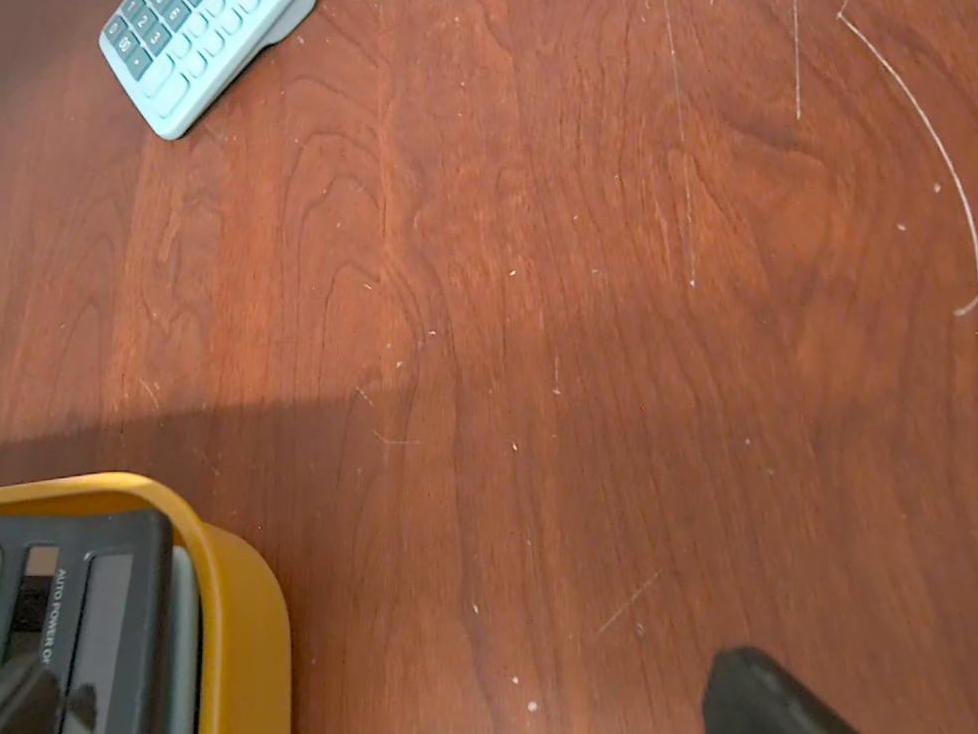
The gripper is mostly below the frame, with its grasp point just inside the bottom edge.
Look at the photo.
sideways move to the box at column 240, row 655	Left by 43 millimetres.
remaining stroke from the jaw tips to the box at column 240, row 655	66 millimetres.
